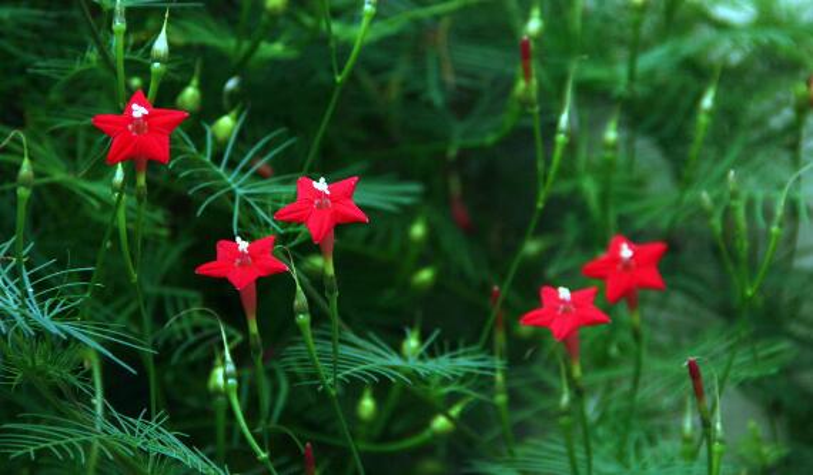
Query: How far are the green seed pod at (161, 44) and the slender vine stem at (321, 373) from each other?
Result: 8 centimetres.
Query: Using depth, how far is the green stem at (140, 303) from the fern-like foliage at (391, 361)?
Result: 6 centimetres.
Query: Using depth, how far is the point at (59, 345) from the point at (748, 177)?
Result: 25 centimetres.
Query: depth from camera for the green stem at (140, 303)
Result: 42 centimetres.
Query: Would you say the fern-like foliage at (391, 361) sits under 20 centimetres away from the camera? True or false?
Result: False.
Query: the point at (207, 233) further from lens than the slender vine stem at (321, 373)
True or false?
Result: True.
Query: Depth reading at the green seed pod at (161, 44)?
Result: 42 centimetres.
